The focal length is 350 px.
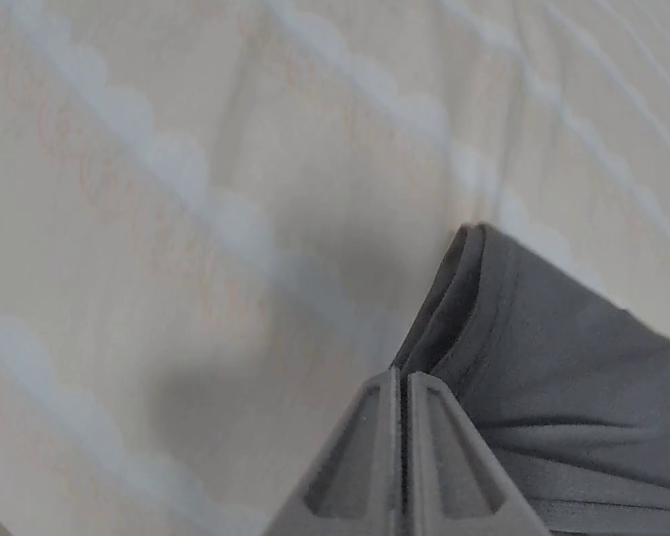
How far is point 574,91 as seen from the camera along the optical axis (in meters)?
0.151

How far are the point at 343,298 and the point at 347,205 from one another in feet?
0.102

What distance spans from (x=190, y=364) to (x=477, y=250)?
0.097 meters

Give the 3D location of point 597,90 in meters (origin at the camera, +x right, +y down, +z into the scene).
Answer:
(0.155, -0.103, 0.156)

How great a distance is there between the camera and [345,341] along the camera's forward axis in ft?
0.372

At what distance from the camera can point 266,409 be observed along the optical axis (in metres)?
0.107

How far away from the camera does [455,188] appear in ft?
0.418

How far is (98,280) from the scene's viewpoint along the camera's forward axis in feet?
0.331

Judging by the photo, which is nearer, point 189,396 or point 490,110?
point 189,396

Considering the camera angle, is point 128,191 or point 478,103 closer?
point 128,191

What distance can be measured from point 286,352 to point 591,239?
141 millimetres

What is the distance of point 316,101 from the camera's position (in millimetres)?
121

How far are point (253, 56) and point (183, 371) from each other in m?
0.110

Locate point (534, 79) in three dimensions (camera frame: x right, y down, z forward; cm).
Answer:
(10.1, -9.5, 14.5)

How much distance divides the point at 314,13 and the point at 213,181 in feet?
0.280

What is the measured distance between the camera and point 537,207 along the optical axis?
0.133m

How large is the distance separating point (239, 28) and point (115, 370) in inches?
4.99

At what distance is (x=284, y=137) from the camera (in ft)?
0.386

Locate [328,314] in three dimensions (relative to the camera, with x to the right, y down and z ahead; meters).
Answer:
(-0.002, 0.015, 0.114)

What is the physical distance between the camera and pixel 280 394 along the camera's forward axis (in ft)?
0.355
